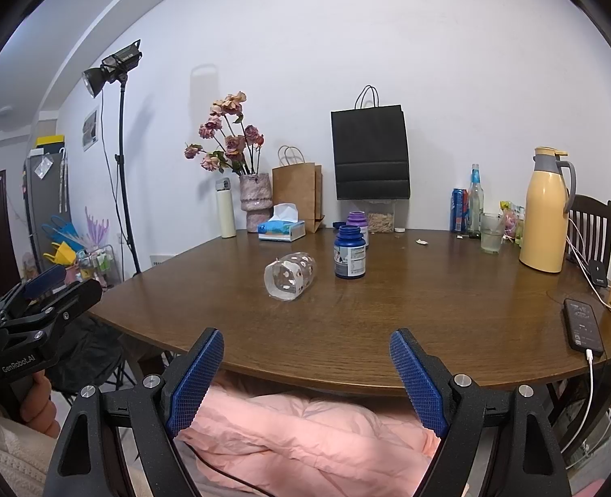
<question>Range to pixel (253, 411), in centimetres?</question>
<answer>22.7</answer>
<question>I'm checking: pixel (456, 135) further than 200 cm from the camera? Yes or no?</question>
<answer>No.</answer>
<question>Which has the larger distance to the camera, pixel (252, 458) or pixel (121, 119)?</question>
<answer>pixel (121, 119)</answer>
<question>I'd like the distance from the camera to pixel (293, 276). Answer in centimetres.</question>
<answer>38.9</answer>
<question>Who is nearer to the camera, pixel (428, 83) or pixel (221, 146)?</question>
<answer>pixel (428, 83)</answer>
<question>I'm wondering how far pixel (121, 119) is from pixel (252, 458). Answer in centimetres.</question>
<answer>126.8</answer>
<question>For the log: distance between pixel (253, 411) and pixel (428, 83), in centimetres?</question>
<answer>107.4</answer>
